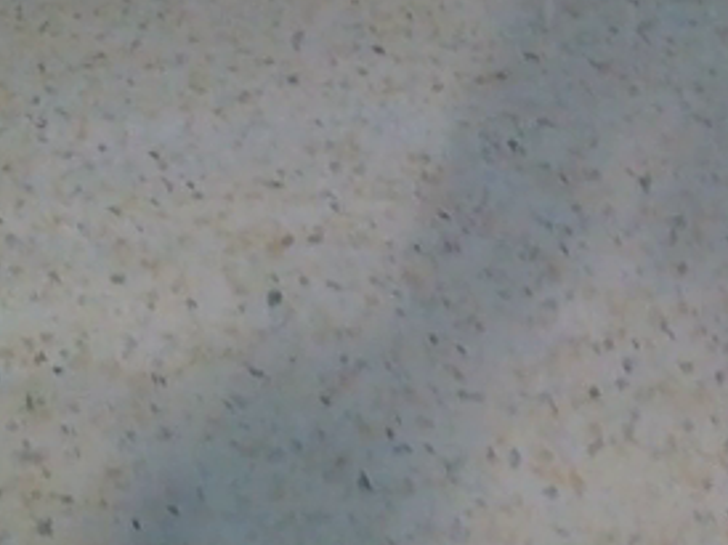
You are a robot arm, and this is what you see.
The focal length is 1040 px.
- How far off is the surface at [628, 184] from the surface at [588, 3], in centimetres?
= 9.1
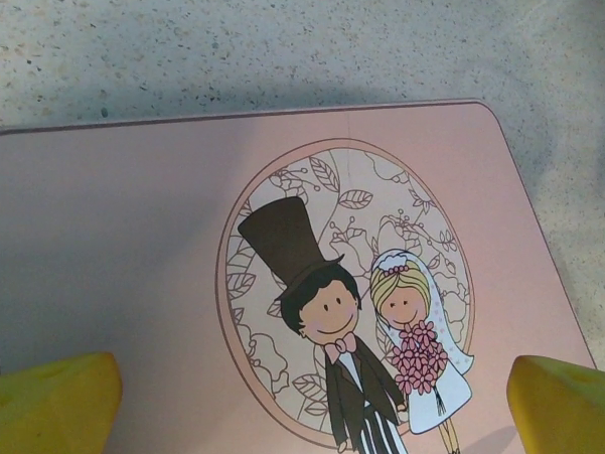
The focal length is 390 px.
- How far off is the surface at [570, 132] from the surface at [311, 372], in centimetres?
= 43.9
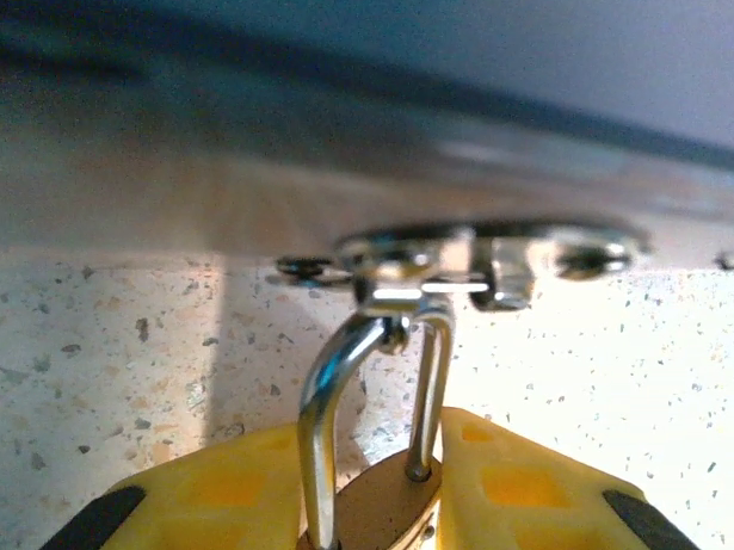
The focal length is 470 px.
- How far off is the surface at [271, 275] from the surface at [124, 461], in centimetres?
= 4.5
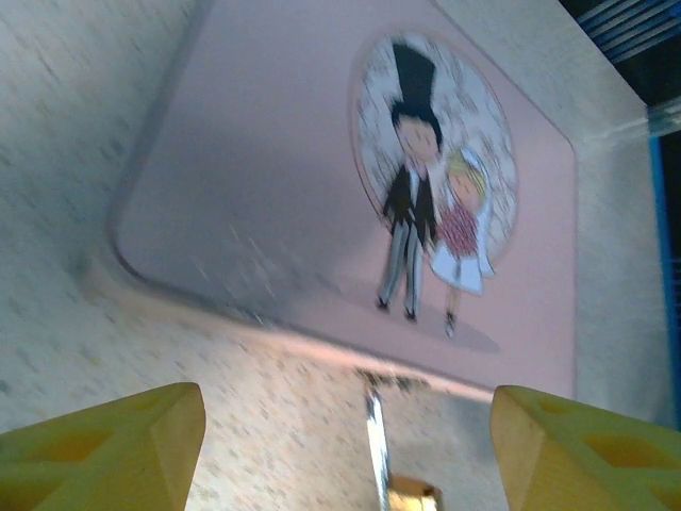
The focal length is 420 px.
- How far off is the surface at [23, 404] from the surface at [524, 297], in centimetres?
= 22.4
